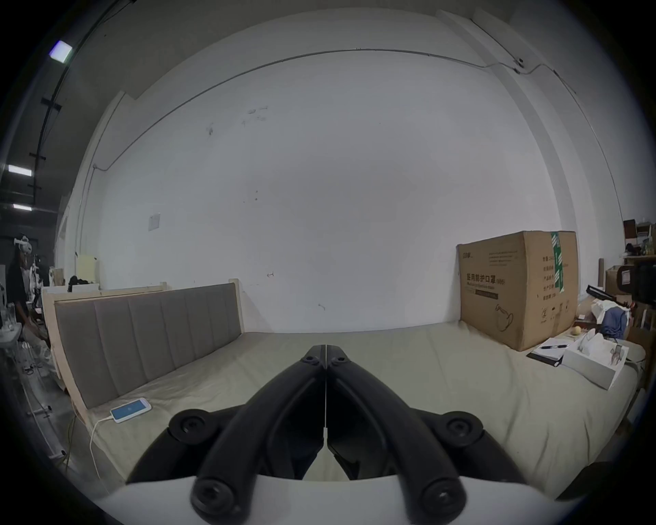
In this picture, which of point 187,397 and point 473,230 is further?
point 473,230

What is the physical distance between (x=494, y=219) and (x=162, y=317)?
2.063m

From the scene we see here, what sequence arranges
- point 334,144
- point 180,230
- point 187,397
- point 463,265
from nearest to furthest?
point 187,397
point 463,265
point 334,144
point 180,230

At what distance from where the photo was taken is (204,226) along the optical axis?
53.37 inches

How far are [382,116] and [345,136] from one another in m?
0.366

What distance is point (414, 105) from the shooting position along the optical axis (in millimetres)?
1152

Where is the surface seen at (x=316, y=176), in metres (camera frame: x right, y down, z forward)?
(-0.082, -0.590, 1.238)

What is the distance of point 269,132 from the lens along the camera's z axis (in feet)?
4.275

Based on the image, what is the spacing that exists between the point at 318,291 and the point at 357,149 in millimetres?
1016

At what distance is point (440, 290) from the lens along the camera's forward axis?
43.77 inches

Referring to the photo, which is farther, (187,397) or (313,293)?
(313,293)

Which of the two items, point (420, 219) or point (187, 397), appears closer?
point (187, 397)

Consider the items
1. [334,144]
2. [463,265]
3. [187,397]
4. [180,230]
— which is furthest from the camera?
[180,230]

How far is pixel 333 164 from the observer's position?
1225mm

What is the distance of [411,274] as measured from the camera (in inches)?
44.90

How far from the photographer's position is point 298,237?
124.2cm

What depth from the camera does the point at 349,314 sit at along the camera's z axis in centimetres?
118.4

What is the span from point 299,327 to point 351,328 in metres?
0.345

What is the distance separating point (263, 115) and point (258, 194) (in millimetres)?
807

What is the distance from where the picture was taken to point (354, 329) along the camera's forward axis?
3.859ft

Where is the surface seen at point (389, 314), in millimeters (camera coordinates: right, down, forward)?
(380, 323, 1150)

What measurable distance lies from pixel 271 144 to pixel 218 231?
2.602 ft

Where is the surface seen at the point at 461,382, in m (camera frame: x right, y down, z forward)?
(0.428, 0.383, 0.451)
